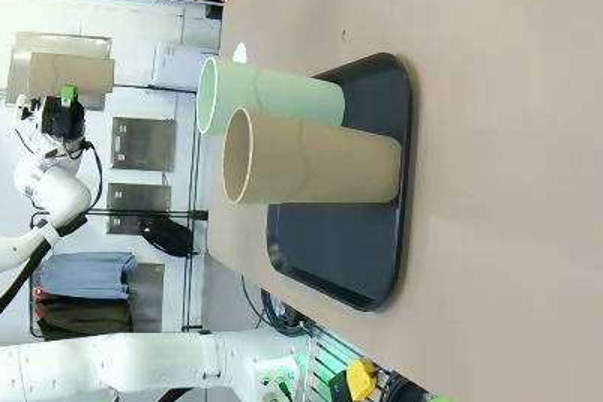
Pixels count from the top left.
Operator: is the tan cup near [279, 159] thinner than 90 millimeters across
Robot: yep
